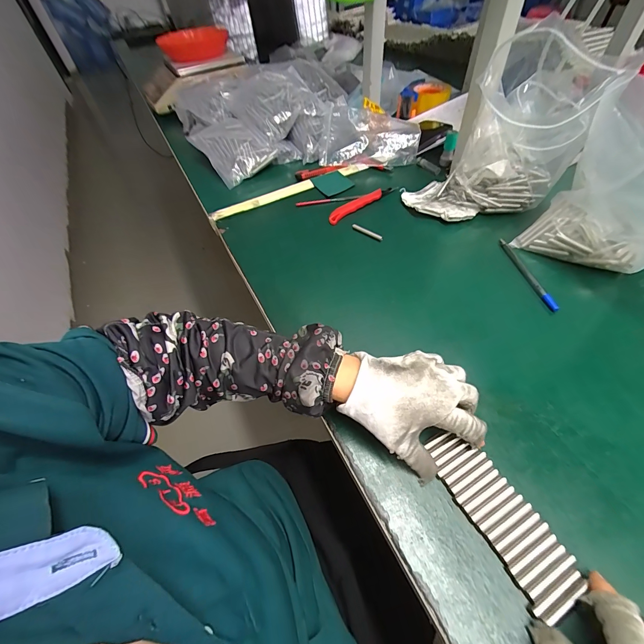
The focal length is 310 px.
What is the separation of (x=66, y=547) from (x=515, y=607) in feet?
0.96

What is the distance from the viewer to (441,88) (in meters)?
0.80

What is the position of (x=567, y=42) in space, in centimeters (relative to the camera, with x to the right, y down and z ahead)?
(28.1, -32.1, 35.8)

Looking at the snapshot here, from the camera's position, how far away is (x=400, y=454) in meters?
0.28

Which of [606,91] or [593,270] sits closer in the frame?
[606,91]

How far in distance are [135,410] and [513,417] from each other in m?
0.35

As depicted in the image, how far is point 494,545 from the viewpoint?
0.25 metres

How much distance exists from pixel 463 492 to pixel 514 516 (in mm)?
40

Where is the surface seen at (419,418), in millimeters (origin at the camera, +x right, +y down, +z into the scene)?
(84, 83, 269)

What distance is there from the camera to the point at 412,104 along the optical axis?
30.89 inches

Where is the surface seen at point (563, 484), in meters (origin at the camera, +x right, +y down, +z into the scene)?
(0.213, 0.143, 0.275)

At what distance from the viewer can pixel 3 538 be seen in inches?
5.13

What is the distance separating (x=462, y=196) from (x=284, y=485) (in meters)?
0.53

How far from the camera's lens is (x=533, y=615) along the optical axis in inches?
8.75

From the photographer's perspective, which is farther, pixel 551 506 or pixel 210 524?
pixel 551 506

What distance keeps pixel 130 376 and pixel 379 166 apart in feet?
1.95

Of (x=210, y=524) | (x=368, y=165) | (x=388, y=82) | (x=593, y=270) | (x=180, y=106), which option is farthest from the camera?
(x=180, y=106)

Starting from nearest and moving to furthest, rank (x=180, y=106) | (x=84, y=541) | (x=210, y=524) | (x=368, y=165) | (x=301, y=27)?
(x=84, y=541) → (x=210, y=524) → (x=368, y=165) → (x=180, y=106) → (x=301, y=27)

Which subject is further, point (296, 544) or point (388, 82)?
point (388, 82)

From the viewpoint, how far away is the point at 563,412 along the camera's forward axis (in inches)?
12.43

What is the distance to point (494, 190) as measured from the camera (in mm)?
509

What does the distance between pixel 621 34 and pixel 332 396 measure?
2.715 ft

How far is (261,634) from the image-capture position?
0.23 metres
